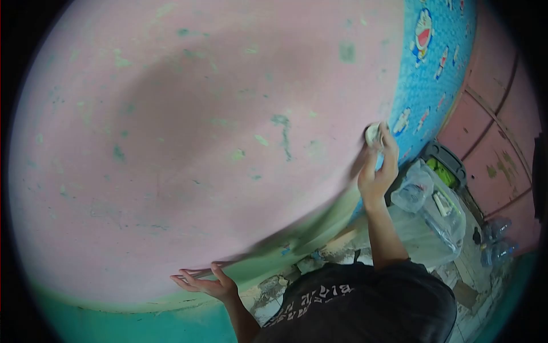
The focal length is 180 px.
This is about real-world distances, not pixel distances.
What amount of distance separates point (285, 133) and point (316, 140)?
0.06m

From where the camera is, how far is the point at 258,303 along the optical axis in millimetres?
1290

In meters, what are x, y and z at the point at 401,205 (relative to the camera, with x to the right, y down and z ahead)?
(0.432, 0.095, 0.501)

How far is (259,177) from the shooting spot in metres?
0.22

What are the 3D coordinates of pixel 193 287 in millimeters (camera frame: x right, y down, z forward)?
(-208, 267, 333)

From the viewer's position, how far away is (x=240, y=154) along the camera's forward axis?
6.95 inches

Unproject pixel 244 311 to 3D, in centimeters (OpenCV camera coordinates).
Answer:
(-9.3, 37.1, 37.9)

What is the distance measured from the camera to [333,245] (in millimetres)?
1403

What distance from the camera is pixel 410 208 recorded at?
0.48 meters

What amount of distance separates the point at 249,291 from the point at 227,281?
1279 millimetres

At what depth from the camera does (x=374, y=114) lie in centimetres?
24.7

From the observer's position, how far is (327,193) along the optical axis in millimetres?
406

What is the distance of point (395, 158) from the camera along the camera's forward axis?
27.6 centimetres

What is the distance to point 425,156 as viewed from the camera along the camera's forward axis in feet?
2.93

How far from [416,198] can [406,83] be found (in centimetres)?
46.8
